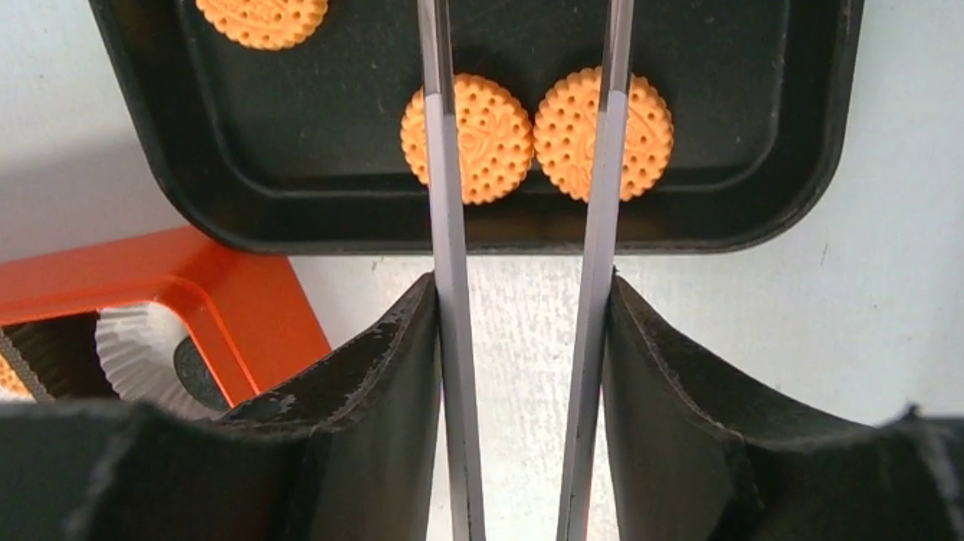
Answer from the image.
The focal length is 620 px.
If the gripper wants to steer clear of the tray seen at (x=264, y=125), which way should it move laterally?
right
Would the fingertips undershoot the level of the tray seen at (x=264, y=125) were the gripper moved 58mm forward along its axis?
yes
